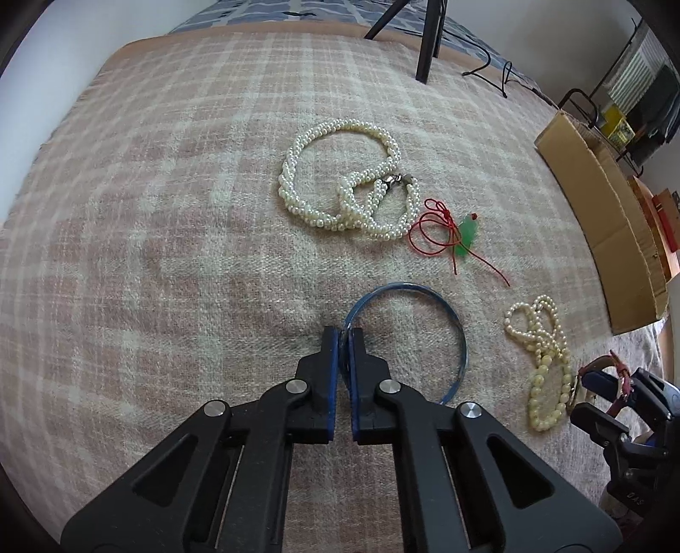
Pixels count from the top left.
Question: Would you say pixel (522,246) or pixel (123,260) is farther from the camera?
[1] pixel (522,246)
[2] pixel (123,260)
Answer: 1

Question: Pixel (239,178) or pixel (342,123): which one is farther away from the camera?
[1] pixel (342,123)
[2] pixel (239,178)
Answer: 1

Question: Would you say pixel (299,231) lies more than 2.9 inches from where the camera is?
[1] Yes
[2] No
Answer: 1

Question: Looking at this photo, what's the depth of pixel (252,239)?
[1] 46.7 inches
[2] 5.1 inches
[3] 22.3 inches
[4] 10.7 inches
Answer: 2

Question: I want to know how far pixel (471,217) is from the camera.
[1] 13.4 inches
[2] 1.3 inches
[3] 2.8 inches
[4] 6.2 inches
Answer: 4

